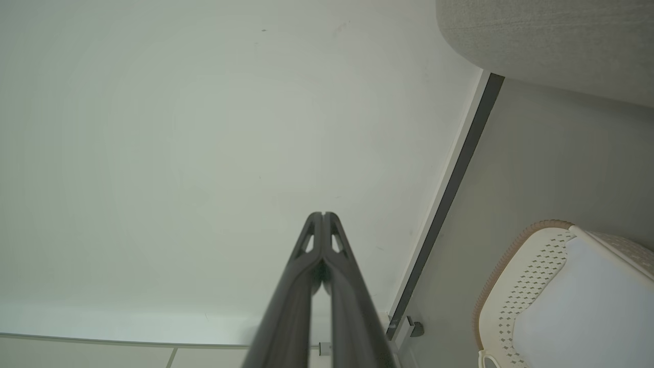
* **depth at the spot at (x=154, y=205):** 29.0 inches
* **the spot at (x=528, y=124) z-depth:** 21.4 inches
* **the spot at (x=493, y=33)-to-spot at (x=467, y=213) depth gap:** 19.2 inches
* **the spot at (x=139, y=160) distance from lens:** 26.0 inches
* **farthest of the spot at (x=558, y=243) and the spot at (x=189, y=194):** the spot at (x=189, y=194)
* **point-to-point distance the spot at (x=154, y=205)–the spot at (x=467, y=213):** 36.6 inches
